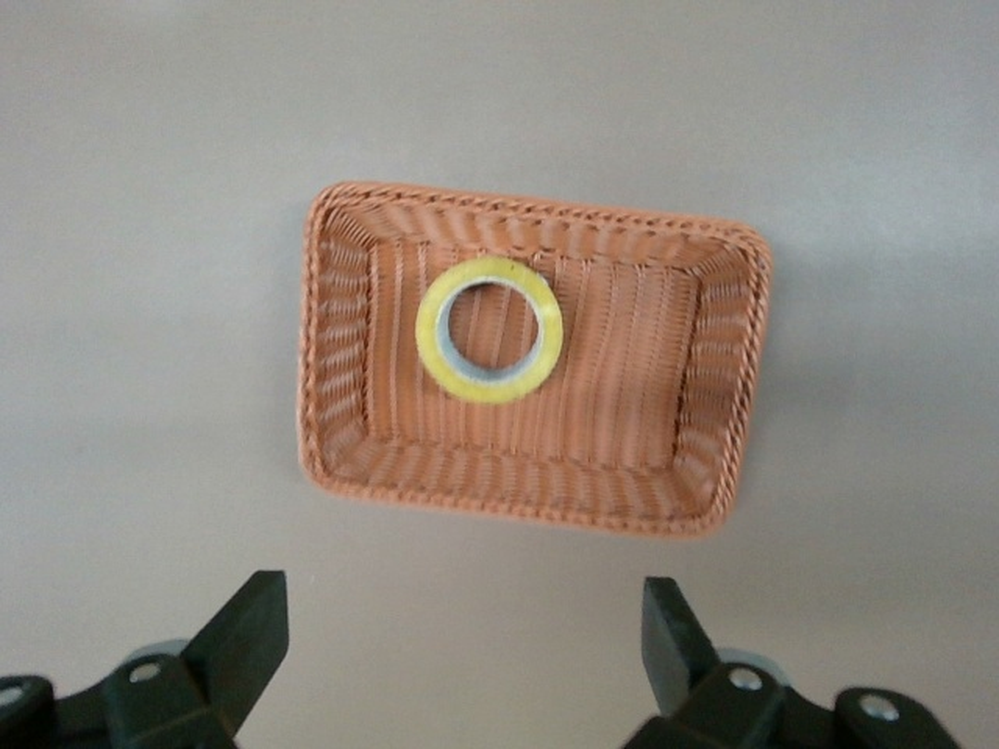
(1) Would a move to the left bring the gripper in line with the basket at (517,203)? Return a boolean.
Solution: false
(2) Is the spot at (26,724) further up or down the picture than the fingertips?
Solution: Down.
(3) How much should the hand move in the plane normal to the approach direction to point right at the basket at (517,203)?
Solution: Right 1.9 centimeters / up 16.5 centimeters.
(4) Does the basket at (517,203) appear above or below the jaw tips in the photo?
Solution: Above.
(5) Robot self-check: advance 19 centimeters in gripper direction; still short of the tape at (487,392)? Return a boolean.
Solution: true
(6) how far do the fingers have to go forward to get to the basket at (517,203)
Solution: 28.6 centimeters.
